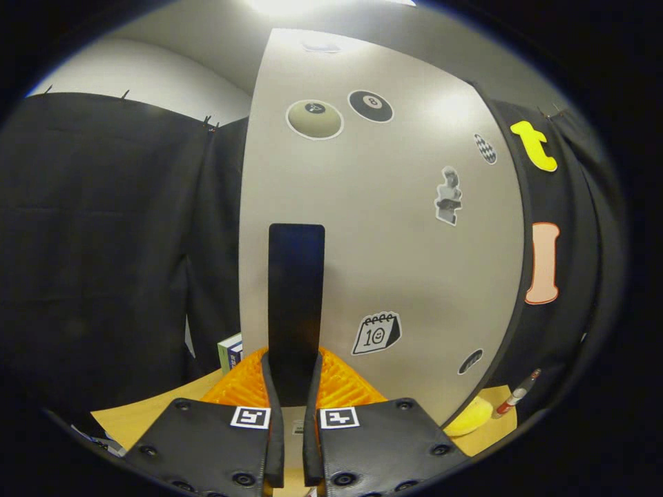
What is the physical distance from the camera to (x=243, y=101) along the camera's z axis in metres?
1.462

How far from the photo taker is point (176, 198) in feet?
2.779

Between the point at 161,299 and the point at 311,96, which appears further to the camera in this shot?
the point at 161,299

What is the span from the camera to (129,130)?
570 mm

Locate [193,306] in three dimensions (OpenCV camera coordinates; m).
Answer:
(-0.611, 0.301, 0.848)

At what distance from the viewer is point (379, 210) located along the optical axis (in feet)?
0.558

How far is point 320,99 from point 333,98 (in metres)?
0.012

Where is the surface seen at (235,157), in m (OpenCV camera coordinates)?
(-0.436, -0.504, 0.928)

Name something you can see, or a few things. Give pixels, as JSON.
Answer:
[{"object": "calendar sticker", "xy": [376, 333]}, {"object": "shoe cabinet door", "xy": [402, 228]}, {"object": "pen-like stick", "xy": [516, 395]}]

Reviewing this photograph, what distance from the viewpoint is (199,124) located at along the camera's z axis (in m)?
0.971

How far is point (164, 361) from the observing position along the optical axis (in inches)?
26.77

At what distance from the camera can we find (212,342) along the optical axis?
2.735ft

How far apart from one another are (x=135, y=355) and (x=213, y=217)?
80.8 cm

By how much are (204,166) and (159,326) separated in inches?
36.32

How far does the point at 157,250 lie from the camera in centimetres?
75.4

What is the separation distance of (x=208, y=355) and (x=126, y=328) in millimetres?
421

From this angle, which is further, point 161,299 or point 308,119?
point 161,299
